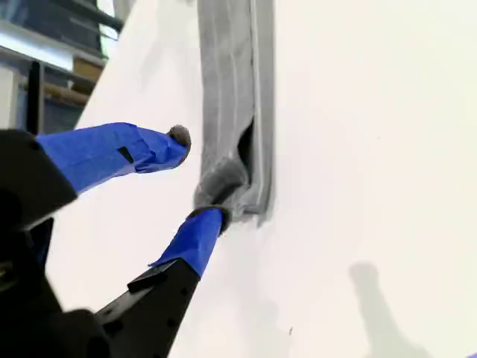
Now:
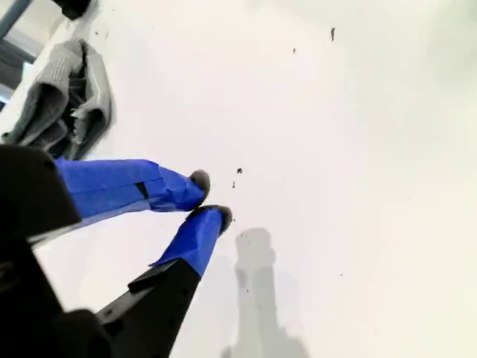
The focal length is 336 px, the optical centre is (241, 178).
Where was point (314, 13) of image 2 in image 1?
out of view
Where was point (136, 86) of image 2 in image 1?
out of view
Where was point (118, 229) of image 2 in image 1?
[334, 146]
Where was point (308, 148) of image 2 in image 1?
out of view
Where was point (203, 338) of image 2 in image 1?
[456, 249]
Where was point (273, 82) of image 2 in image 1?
out of view
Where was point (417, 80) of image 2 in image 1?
out of view
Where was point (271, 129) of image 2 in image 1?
out of view
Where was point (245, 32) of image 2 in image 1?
out of view
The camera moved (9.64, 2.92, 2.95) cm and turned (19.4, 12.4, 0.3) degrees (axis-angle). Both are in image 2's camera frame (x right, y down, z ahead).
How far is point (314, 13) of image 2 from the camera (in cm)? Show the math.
Same point in image 1: out of view, so can't triangulate
Depth by eye ≈ 17.9 cm
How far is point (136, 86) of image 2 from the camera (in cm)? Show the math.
Same point in image 1: out of view, so can't triangulate
Depth by eye ≈ 28.6 cm
